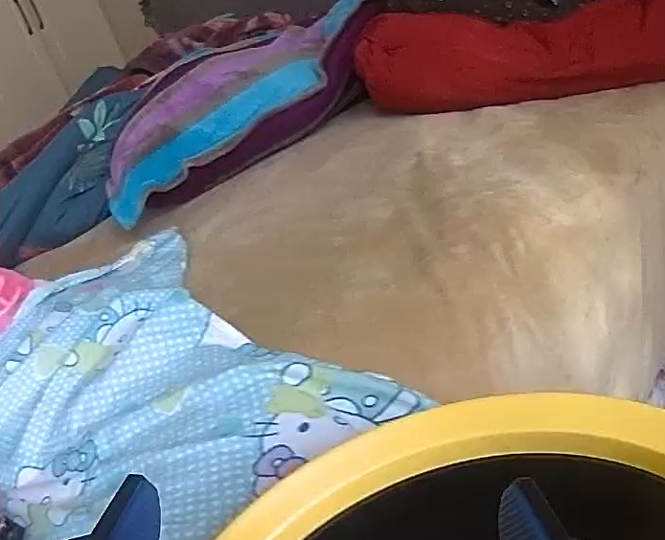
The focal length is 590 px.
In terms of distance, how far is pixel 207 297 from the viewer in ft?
1.726

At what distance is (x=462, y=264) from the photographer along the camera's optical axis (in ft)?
1.396

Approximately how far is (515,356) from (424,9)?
545 mm

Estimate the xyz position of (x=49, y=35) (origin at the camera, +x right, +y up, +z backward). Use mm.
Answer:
(-1462, 1267, -2660)

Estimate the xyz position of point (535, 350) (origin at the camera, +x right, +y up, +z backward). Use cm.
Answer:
(14.2, -5.4, -39.2)

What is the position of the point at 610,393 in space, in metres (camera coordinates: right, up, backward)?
(0.239, -0.101, -0.456)

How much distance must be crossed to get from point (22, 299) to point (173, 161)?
0.904 feet

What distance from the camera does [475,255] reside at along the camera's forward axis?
1.414ft

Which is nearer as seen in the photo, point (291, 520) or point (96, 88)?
point (291, 520)

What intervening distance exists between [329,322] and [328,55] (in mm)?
574

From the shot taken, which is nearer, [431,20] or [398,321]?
[398,321]

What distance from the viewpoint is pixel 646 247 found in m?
0.501

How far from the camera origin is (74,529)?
0.306m

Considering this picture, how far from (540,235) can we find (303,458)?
0.261m

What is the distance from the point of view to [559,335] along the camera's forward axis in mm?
407

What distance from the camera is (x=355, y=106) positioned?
35.86 inches

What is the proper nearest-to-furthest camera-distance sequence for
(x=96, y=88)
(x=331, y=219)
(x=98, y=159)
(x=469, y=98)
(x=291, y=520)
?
1. (x=291, y=520)
2. (x=331, y=219)
3. (x=469, y=98)
4. (x=98, y=159)
5. (x=96, y=88)

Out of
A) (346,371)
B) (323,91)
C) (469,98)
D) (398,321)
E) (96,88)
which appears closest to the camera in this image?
(346,371)

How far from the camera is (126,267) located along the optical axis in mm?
691

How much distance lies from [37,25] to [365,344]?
3.023 metres

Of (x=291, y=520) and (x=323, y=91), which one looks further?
(x=323, y=91)

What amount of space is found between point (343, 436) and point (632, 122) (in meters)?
0.474

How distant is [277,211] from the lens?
0.653 meters
